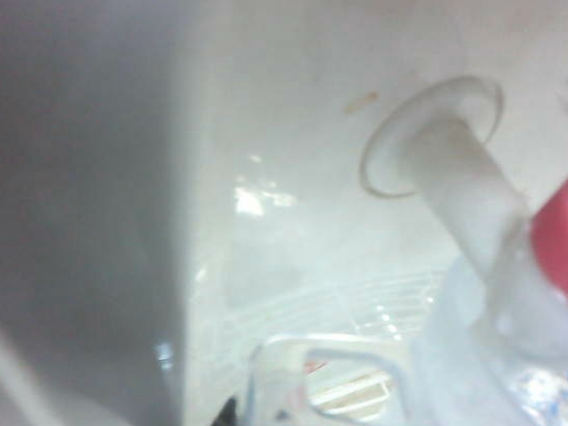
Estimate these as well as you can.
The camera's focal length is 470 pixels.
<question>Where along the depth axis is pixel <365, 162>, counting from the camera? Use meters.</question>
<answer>0.101 meters</answer>
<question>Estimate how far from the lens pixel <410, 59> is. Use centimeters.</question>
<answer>8.5 centimeters</answer>
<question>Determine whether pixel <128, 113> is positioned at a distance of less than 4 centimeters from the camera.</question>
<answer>No</answer>
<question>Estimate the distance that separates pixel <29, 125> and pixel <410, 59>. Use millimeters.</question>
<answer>64 millimeters</answer>
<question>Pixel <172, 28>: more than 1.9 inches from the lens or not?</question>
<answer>Yes</answer>
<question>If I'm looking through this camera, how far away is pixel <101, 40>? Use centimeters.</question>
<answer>6.4 centimeters</answer>
